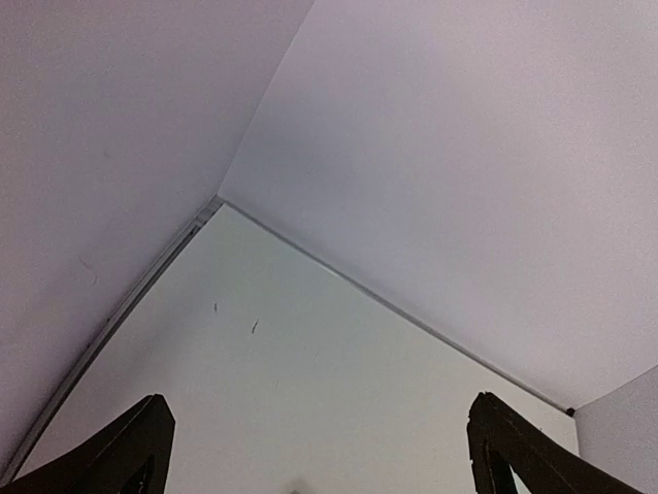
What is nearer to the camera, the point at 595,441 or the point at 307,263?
the point at 307,263

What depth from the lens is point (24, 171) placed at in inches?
5.04

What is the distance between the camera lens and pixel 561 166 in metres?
0.448

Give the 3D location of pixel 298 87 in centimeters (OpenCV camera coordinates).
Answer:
(-4.4, -23.4, 47.9)

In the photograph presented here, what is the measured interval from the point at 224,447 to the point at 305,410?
0.129 meters

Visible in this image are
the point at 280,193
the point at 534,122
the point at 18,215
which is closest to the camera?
the point at 18,215

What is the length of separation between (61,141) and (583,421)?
1273mm

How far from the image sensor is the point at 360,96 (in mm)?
468

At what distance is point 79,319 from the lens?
297mm

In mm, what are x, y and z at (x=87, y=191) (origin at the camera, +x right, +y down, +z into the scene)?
(-169, -38, 204)

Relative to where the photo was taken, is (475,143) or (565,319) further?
(565,319)

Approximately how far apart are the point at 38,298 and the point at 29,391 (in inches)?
4.92

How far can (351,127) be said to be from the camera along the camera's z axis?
502 millimetres

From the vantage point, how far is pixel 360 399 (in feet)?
1.665

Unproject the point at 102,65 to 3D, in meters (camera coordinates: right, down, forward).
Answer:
(-0.119, -0.095, 0.141)

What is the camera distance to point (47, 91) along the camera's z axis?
11.5 centimetres

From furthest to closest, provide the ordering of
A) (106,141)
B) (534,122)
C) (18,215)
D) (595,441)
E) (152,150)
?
(595,441), (534,122), (152,150), (106,141), (18,215)

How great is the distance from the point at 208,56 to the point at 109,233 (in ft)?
0.593

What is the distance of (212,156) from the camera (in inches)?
18.26

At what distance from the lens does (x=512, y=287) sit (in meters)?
0.612

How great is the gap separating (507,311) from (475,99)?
43.6 cm

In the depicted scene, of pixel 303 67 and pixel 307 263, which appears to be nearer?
pixel 303 67

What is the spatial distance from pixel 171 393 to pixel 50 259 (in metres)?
0.244
